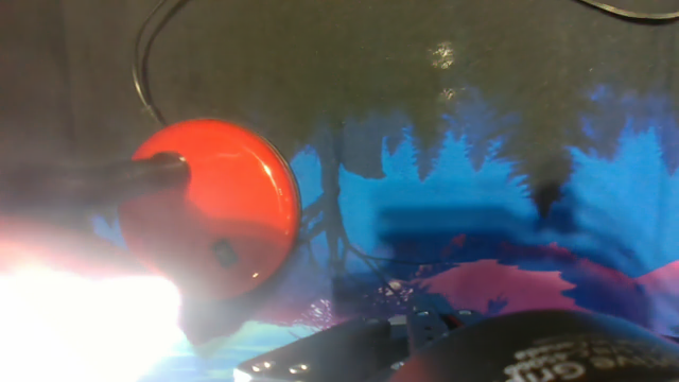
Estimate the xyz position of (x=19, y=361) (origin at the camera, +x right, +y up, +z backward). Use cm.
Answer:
(-29.2, -15.0, -42.8)

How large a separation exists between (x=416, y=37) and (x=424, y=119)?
0.193ft

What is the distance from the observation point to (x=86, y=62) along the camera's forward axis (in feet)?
1.26

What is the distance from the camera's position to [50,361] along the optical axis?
0.42m

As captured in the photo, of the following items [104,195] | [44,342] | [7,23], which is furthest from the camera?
[44,342]

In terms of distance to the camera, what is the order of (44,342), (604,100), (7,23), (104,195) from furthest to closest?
(44,342) → (7,23) → (604,100) → (104,195)

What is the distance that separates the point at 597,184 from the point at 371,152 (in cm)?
16.2

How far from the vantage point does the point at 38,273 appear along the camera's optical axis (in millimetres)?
413

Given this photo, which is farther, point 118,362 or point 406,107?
point 118,362

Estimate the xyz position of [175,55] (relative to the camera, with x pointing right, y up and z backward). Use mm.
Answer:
(-133, 107, -374)

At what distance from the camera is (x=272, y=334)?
1.284ft

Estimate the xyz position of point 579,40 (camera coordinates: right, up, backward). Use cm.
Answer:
(16.1, 10.5, -33.3)

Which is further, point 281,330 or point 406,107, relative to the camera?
point 281,330

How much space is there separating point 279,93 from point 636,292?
299mm

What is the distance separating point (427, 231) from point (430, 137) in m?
0.07

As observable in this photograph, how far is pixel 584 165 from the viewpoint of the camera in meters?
0.34

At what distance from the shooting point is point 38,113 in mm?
394

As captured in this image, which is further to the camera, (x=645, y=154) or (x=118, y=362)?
(x=118, y=362)

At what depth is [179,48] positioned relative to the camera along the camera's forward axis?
373 millimetres

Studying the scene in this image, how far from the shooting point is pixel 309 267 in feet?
1.25

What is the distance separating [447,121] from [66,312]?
35.7 centimetres

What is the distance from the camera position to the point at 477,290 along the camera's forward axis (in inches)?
14.29

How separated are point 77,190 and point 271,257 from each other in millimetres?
151
